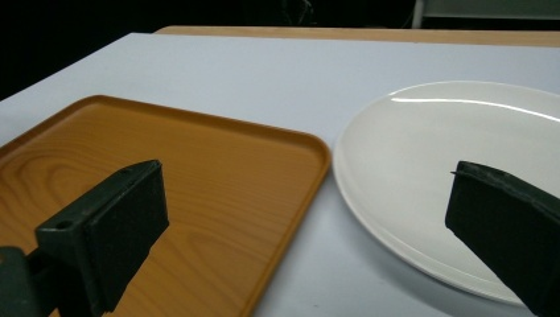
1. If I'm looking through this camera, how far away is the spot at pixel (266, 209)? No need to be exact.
approximately 217 millimetres
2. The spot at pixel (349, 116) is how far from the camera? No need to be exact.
approximately 290 millimetres
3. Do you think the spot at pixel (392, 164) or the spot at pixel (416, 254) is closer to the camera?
the spot at pixel (416, 254)
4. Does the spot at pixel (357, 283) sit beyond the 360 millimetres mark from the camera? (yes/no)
no
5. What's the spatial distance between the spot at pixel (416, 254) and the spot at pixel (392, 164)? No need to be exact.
approximately 81 millimetres
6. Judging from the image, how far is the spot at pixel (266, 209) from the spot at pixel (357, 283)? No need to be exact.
approximately 82 millimetres
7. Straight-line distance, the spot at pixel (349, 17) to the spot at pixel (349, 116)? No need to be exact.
approximately 1575 millimetres
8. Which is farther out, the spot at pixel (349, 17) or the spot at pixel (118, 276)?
the spot at pixel (349, 17)
